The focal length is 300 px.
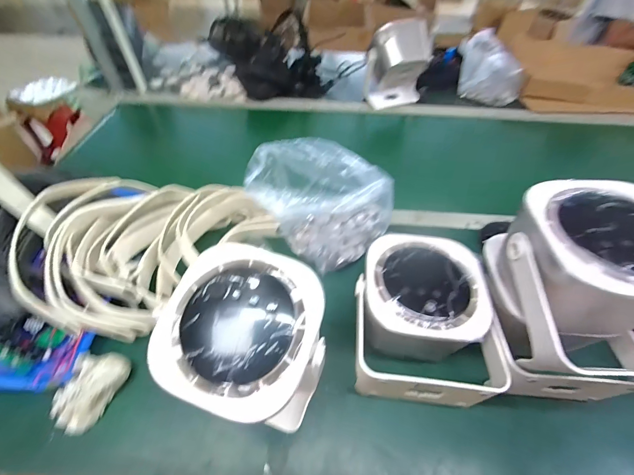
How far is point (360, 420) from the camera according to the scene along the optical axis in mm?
350

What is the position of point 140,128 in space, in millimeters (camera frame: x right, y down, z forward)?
(-540, -335, 909)

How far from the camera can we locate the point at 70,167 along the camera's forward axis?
0.774 meters

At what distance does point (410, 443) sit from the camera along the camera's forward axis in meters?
0.336

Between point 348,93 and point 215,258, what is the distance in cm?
92.9

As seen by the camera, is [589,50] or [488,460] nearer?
[488,460]

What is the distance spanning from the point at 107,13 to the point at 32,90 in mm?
1310

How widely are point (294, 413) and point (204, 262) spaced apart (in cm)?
20.4

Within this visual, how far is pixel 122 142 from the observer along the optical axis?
875mm

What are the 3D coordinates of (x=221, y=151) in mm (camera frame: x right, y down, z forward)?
(-280, -254, 873)

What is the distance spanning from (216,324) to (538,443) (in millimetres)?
384

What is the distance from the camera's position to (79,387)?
0.345 m

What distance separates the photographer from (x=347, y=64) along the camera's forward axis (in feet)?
3.153

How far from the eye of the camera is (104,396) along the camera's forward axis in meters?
0.351

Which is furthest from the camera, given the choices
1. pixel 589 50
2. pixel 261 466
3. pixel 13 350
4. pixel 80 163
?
pixel 589 50

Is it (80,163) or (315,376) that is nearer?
(315,376)

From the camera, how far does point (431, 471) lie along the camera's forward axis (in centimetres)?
31.9

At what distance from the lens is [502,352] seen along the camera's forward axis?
12.62 inches

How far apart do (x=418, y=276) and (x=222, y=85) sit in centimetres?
80.2

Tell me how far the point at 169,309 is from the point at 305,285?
0.128 meters

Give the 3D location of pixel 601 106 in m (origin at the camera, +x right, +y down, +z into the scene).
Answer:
(0.816, -0.376, 0.852)

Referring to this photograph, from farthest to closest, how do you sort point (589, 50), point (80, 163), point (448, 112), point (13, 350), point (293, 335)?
point (589, 50) → point (448, 112) → point (80, 163) → point (13, 350) → point (293, 335)

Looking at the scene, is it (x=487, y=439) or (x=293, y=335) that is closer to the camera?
(x=293, y=335)
